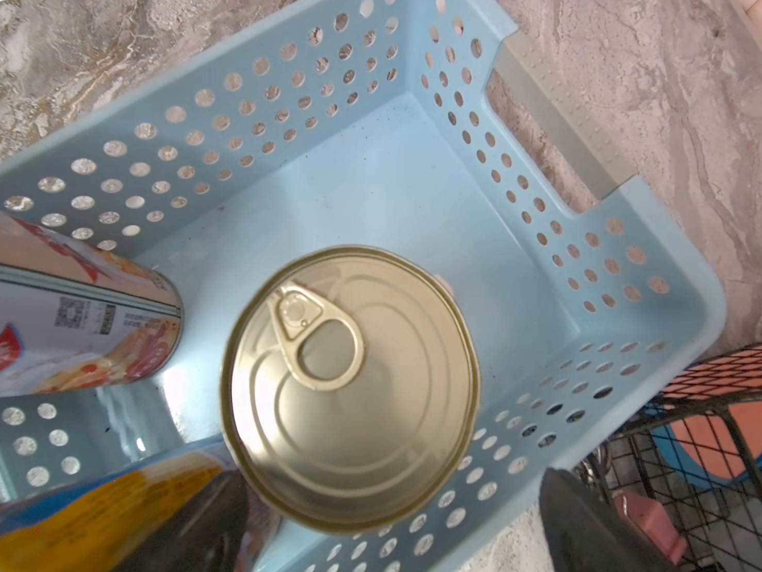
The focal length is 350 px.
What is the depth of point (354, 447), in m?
0.097
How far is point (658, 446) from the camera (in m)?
0.197
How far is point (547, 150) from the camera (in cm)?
24.2
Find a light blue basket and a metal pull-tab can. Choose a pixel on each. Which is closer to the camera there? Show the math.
Light blue basket: pixel (590, 296), depth ≈ 19.5 cm
Metal pull-tab can: pixel (349, 377), depth ≈ 9.9 cm
Depths: 9.9 < 19.5
Closer: metal pull-tab can
